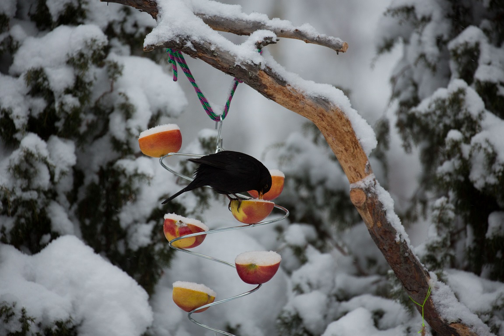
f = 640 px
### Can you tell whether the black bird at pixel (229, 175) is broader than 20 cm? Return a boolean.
False

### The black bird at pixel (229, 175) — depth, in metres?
It's about 1.025 m away.

